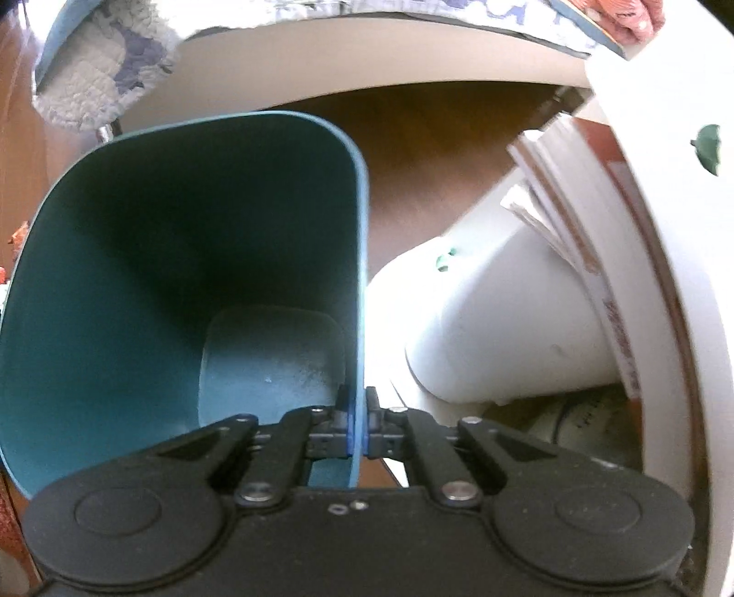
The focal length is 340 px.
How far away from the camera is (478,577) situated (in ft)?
0.117

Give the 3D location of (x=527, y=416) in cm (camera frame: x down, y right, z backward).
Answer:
(11.5, 18.9, -35.1)

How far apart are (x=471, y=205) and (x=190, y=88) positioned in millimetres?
495

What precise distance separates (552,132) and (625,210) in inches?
2.12

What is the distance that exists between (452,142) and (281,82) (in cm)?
43.9

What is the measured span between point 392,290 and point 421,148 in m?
0.317

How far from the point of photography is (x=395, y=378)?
1.318 ft

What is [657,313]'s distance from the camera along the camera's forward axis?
0.118 m

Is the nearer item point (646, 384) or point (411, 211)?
point (646, 384)

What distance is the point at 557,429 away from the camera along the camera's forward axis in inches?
11.43

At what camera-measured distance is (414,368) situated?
39.4 centimetres

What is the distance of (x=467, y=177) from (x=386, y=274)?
0.986ft

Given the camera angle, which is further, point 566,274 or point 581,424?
point 581,424

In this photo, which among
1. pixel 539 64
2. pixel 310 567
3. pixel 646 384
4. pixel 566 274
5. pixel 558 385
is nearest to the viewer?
pixel 310 567

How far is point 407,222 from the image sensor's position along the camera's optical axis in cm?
52.1

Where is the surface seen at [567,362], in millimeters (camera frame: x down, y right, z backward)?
(32, 143, -209)

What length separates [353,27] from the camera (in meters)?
0.242

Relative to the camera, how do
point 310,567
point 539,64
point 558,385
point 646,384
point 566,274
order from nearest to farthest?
point 310,567 → point 646,384 → point 566,274 → point 558,385 → point 539,64

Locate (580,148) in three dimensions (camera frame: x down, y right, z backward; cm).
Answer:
(-8.2, 10.5, -12.7)

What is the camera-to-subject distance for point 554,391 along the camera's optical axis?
9.78 inches

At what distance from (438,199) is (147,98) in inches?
18.61

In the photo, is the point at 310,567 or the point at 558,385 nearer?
the point at 310,567

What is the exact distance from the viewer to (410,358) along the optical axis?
0.399 meters
